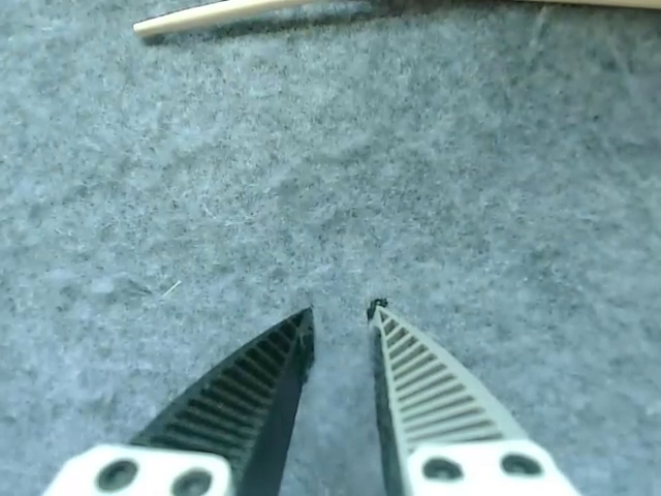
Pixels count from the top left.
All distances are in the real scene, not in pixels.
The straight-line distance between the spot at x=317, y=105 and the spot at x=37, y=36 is 0.11 m.
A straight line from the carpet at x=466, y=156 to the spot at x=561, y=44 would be 0.04 m long.
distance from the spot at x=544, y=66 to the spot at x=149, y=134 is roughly 0.12 m
